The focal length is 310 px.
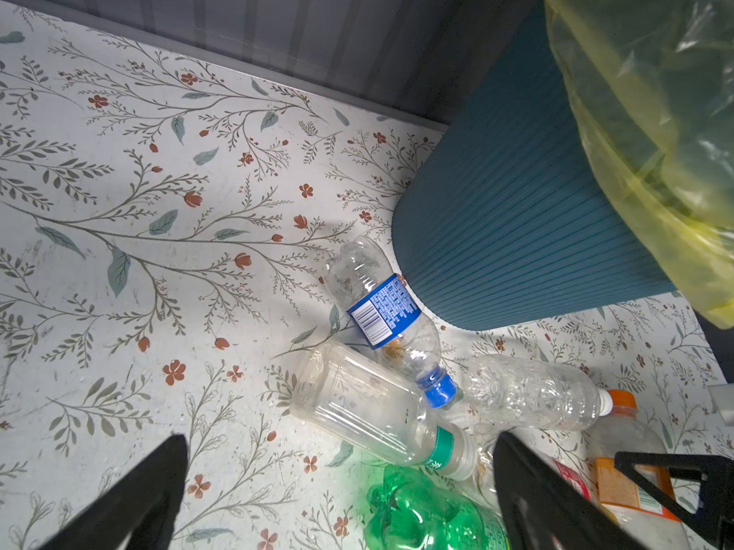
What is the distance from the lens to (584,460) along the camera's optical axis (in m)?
0.377

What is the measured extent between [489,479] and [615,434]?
205mm

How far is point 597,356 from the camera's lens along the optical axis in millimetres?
452

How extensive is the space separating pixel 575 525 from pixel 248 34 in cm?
48.6

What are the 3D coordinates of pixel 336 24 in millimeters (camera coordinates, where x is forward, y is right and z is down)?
(377, -39, -288)

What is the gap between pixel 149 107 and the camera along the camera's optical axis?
0.294m

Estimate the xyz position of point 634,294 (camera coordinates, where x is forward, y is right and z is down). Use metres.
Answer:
(0.239, 0.188, 0.013)

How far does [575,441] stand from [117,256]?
50.9 cm

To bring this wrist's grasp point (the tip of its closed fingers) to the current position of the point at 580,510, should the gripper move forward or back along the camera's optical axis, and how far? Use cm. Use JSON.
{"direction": "back", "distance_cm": 2.4}

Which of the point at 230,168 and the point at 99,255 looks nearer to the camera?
the point at 99,255

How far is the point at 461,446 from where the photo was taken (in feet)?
0.886

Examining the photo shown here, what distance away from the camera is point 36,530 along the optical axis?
17.0 centimetres

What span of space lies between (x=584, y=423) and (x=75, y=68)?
0.597 m

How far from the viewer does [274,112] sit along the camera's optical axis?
0.361 meters

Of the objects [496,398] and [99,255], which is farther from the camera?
[496,398]

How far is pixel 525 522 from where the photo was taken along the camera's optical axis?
85mm

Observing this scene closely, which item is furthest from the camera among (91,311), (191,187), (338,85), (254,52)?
(338,85)

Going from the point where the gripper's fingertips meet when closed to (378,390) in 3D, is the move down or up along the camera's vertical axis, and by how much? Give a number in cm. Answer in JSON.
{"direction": "down", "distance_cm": 3.0}

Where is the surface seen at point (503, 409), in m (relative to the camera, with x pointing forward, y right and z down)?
(0.298, 0.124, 0.115)

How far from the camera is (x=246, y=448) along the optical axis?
0.233 m

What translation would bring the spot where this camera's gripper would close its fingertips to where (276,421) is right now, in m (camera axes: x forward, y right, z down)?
(0.156, -0.066, 0.062)

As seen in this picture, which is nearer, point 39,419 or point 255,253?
point 39,419

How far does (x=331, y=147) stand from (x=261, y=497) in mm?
343

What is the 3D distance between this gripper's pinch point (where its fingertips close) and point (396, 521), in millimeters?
171

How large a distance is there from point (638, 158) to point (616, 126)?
0.058 ft

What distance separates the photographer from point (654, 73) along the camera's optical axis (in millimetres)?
126

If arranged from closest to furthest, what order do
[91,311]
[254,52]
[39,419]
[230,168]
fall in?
[39,419]
[91,311]
[230,168]
[254,52]
